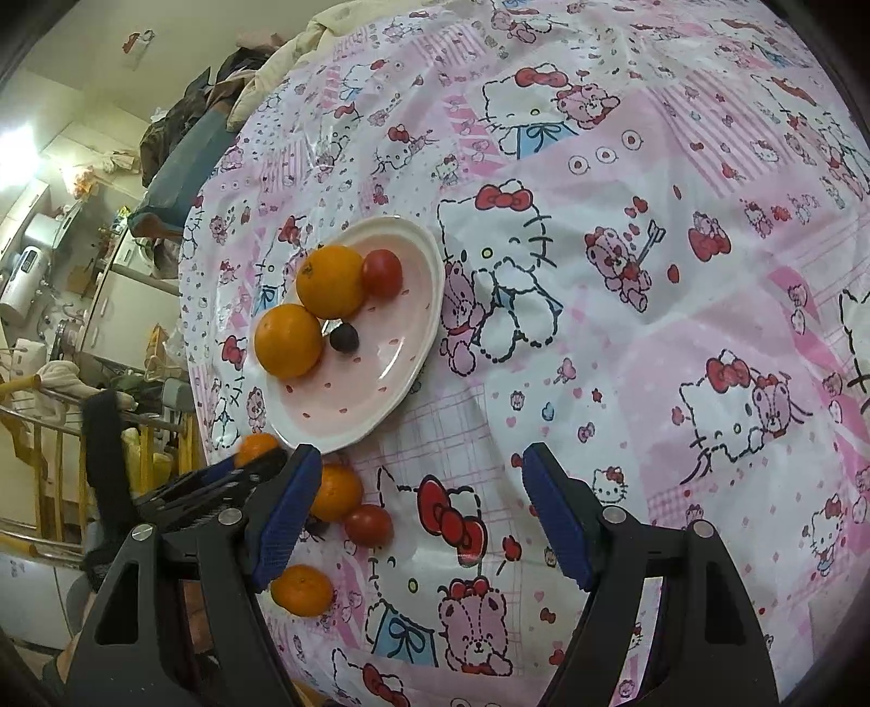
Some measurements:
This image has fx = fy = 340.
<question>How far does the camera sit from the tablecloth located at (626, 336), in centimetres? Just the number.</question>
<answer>15.6</answer>
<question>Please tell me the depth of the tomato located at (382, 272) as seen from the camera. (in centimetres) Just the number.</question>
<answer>24.5</answer>
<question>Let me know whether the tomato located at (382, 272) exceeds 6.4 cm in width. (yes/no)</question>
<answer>no</answer>
